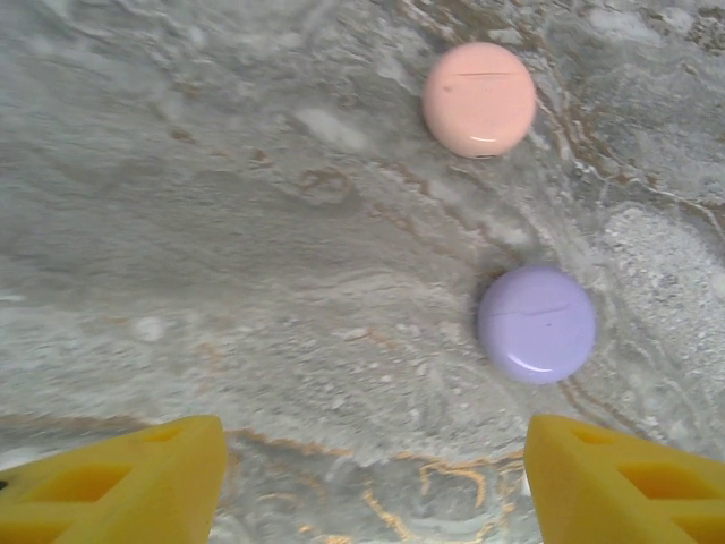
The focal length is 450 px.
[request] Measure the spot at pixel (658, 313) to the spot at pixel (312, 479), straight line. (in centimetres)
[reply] 17.7 cm or so.
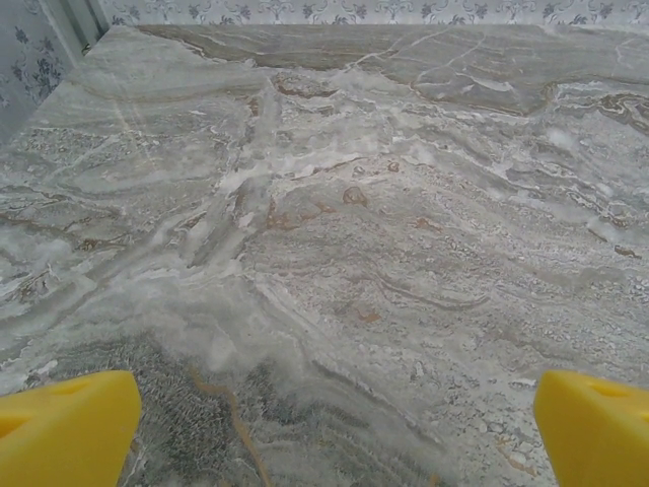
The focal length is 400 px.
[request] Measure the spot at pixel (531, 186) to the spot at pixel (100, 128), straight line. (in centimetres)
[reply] 27.8 cm or so.
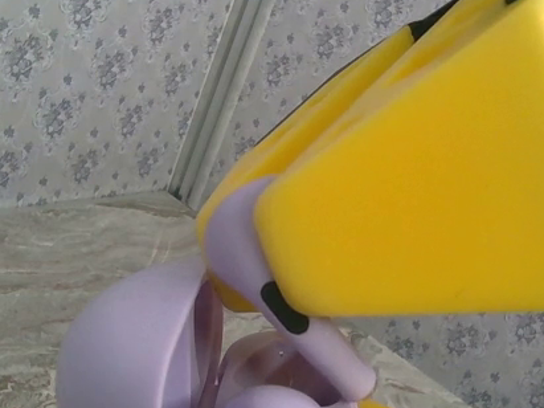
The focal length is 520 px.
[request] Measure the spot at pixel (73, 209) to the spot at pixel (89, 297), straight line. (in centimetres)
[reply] 17.1 cm or so.
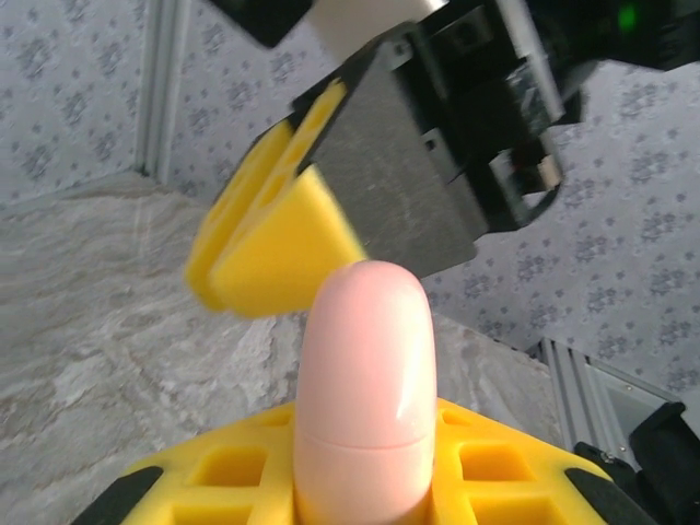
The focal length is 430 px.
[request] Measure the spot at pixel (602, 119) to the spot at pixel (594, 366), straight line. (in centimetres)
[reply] 37.3 cm or so.
